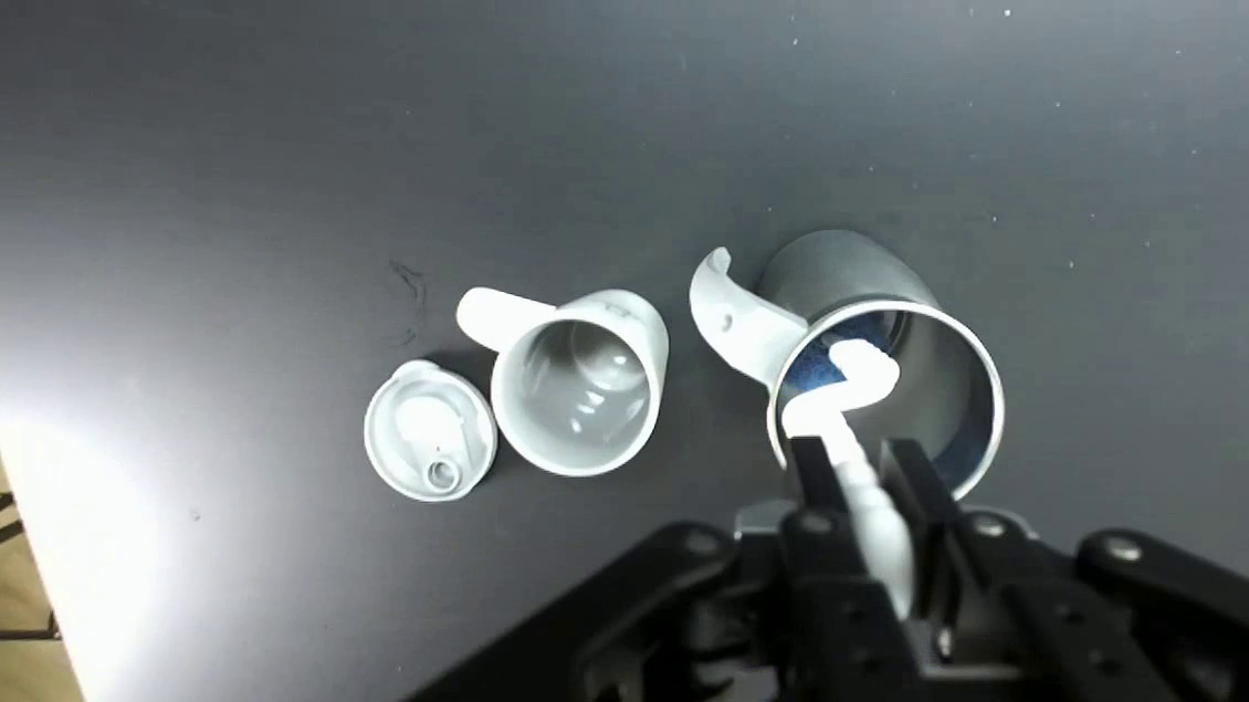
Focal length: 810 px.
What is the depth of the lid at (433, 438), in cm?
52.6
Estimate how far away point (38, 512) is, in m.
0.59
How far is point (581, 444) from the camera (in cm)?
45.0
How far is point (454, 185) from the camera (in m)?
0.51
